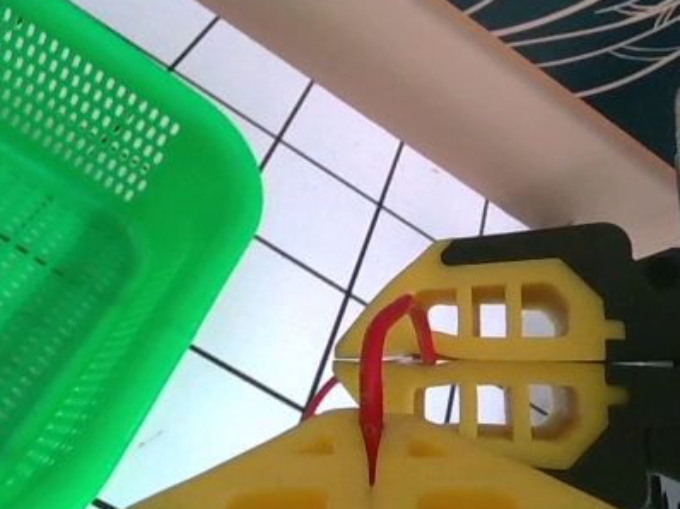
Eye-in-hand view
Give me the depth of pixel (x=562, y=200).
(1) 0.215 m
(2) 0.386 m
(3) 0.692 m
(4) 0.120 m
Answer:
3
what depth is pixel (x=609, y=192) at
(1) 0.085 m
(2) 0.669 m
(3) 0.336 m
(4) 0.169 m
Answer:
2
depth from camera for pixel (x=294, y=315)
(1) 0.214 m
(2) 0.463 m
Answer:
2
